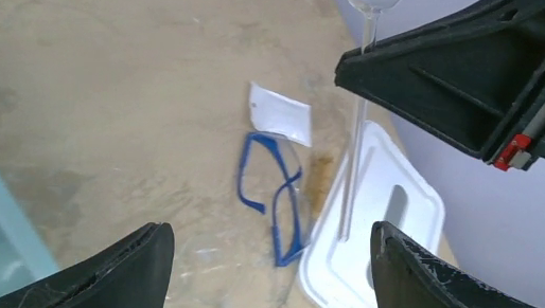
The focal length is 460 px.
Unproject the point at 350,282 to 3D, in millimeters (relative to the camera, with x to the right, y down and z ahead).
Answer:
(93, 153, 538)

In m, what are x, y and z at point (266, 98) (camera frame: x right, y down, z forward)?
(-0.006, -0.067, 0.556)

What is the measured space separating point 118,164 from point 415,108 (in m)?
0.288

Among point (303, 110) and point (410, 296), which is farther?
point (303, 110)

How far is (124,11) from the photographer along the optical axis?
1.534 ft

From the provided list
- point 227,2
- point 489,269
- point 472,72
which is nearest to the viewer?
point 472,72

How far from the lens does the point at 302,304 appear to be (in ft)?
1.645

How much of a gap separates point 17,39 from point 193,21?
0.188m

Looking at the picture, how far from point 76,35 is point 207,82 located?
0.139 m

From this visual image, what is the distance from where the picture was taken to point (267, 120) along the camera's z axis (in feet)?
1.788

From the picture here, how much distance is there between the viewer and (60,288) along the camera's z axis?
0.090 metres

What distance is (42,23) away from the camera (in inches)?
16.09

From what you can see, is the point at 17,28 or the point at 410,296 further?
the point at 17,28

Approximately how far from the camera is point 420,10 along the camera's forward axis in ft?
2.160

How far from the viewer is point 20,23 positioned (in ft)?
1.301

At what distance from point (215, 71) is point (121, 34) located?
0.359 ft

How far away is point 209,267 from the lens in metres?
0.443

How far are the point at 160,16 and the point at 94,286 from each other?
44.7 cm

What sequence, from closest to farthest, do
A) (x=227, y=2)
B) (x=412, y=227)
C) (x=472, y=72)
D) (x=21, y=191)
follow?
(x=472, y=72)
(x=21, y=191)
(x=227, y=2)
(x=412, y=227)

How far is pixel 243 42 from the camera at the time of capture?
0.564 meters

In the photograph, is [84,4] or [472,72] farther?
[84,4]

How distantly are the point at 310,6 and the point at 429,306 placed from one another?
0.640m

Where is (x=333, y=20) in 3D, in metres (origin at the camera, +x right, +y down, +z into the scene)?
(0.095, -0.207, 0.704)
